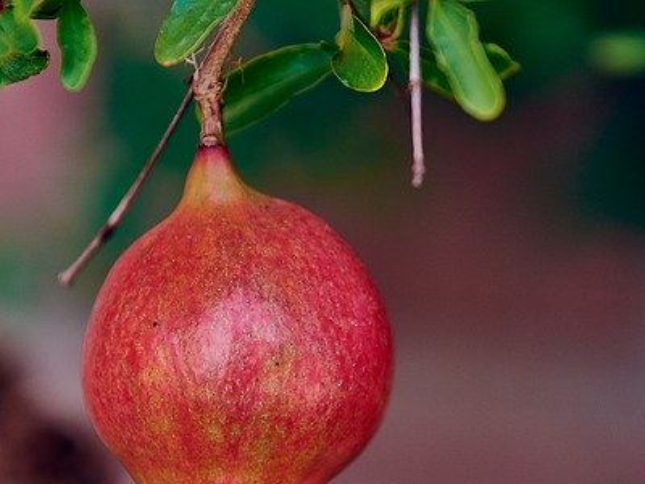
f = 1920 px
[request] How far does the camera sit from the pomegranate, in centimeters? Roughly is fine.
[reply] 31 cm
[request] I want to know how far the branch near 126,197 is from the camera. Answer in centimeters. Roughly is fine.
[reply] 35 cm
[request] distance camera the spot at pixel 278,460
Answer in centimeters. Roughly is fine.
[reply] 32 cm
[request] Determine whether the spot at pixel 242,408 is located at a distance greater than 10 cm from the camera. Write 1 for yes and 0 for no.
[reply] 1
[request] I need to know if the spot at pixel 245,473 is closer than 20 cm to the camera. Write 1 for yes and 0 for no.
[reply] 0
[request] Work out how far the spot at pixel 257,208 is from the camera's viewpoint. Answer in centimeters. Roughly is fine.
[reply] 33 cm
